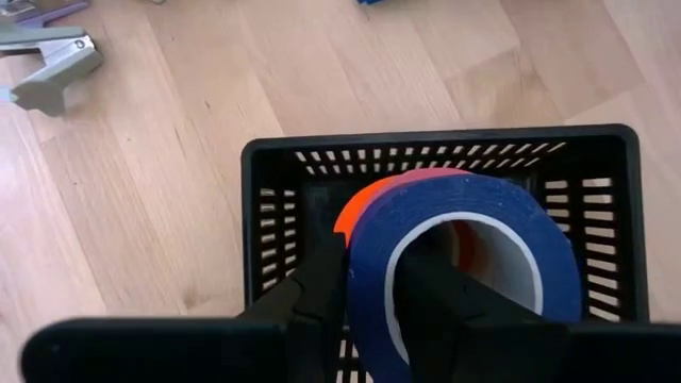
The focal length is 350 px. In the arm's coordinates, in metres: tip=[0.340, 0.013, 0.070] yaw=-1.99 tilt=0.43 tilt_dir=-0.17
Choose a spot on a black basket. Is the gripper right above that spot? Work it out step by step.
Black basket: at (572, 163)
Spot straight below the gripper: (372, 250)
Offset right in the image ≈ 0.089 m
Offset up in the image ≈ 0.033 m
Image right, in the arm's axes = (cos(yaw), sin(yaw)) = (cos(-1.99), sin(-1.99)) = (-0.407, -0.913)
Image up, in the arm's axes = (-sin(yaw), cos(yaw)) = (0.913, -0.407)
Move = offset right × image right + offset up × image up = 0.089 × (-0.407, -0.913) + 0.033 × (0.913, -0.407) = (-0.006, -0.095) m
New position = tip + move = (0.340, 0.013) + (-0.006, -0.095) = (0.334, -0.082) m
Distance to move = √((-0.006)² + (-0.095)²) = 0.095 m
Lined up (within 0.02 m)? 0.095 ≥ 0.02, so no
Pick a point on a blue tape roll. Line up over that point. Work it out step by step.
Blue tape roll: at (474, 197)
Spot straight below the gripper: (372, 250)
Offset right in the image ≈ 0.026 m
Offset up in the image ≈ 0.016 m
Image right, in the arm's axes = (cos(yaw), sin(yaw)) = (cos(-1.99), sin(-1.99)) = (-0.407, -0.913)
Image up, in the arm's axes = (-sin(yaw), cos(yaw)) = (0.913, -0.407)
Move = offset right × image right + offset up × image up = 0.026 × (-0.407, -0.913) + 0.016 × (0.913, -0.407) = (0.004, -0.030) m
New position = tip + move = (0.340, 0.013) + (0.004, -0.030) = (0.344, -0.017) m
Distance to move = √(0.004² + (-0.030)²) = 0.030 m
Already lined up (within 0.02 m)? 0.030 ≥ 0.02, so no
